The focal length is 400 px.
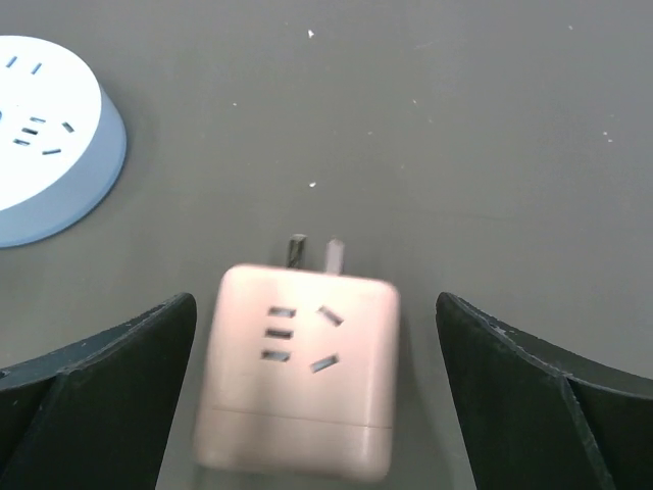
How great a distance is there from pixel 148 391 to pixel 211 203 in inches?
4.46

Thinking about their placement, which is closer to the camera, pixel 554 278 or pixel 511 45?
pixel 554 278

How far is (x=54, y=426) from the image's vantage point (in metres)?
0.07

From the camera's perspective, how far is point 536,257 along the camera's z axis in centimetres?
19.8

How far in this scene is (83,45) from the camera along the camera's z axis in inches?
9.53

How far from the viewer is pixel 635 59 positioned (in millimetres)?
257

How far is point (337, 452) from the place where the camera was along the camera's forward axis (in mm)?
108

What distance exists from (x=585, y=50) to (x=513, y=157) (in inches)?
4.25

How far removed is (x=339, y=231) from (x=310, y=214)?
1.7cm

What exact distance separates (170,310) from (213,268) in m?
0.07

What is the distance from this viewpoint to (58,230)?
188 mm

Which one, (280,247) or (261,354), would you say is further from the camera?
(280,247)

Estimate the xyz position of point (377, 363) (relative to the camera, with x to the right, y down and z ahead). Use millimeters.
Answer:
(15, 34, 119)

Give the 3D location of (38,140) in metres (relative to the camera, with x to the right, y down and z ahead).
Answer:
(-0.130, -0.049, 0.178)

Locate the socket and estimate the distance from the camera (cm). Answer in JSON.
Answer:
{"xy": [46, 123], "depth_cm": 18.2}

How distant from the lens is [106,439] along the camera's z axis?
8.8cm

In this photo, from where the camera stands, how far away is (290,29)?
0.834 ft

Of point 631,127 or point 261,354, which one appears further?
point 631,127
